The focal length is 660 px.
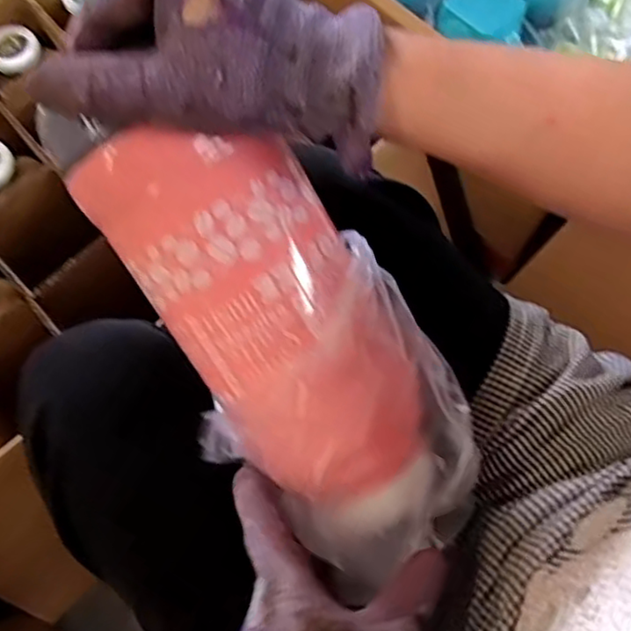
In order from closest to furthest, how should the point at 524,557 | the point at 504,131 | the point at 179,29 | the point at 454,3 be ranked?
the point at 179,29, the point at 504,131, the point at 524,557, the point at 454,3

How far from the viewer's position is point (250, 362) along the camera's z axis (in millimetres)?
317

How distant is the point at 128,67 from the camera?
26.0 cm

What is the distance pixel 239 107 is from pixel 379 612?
23.9 cm

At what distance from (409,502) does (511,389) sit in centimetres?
10.2

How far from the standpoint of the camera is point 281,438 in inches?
12.06

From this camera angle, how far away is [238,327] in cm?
31.0

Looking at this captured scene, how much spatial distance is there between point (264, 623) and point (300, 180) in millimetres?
207

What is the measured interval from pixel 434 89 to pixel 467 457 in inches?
7.57

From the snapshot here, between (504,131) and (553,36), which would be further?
(553,36)

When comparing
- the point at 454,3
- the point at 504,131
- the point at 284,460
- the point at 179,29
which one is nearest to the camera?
the point at 179,29

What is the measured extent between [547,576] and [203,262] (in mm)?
203

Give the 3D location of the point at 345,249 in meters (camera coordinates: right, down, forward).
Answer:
(0.015, -0.034, 0.338)

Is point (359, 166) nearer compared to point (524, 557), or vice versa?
point (359, 166)

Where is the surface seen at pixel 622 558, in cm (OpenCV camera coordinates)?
(11.2, 8.8, 24.0)

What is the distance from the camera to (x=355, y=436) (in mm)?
319

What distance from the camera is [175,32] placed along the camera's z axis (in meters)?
0.255

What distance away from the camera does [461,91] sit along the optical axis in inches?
10.80

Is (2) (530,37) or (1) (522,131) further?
(2) (530,37)

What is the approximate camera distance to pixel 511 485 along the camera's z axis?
394 millimetres

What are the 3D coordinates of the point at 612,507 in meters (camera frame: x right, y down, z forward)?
(0.126, 0.082, 0.282)

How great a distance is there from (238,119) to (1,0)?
578mm

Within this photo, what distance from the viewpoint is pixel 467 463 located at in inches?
14.09
